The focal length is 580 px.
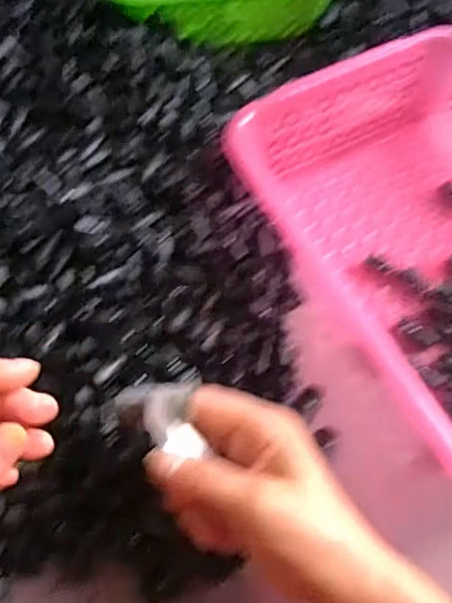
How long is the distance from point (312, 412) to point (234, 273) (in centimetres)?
11.0

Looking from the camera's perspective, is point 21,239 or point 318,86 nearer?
point 21,239

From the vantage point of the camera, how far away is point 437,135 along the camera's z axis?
49.2cm

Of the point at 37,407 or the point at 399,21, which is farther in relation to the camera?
the point at 399,21

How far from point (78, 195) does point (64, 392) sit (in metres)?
0.139

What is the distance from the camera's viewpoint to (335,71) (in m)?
0.442

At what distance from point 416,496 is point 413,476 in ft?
0.039

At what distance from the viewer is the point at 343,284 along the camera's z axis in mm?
444

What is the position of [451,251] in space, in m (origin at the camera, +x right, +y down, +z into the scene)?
(0.174, -0.039, 0.453)

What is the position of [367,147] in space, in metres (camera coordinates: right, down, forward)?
(0.121, -0.132, 0.500)

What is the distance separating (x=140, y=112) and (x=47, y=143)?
0.253 ft

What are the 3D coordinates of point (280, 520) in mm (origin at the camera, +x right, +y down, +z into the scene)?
(26, 104, 281)

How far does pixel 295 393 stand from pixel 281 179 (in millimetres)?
180

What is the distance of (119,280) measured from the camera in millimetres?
393

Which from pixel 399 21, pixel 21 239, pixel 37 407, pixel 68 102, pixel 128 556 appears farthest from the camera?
pixel 399 21

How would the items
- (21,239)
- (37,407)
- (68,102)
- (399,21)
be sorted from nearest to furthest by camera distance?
(37,407) → (21,239) → (68,102) → (399,21)

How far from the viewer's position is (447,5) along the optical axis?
519 mm

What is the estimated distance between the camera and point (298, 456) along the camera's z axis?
0.303 m

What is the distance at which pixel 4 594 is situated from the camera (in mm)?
349

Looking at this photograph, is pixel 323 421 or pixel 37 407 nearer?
pixel 37 407

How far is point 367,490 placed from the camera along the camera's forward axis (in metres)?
0.377

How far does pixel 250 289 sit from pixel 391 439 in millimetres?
136

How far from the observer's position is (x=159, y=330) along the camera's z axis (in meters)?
0.382
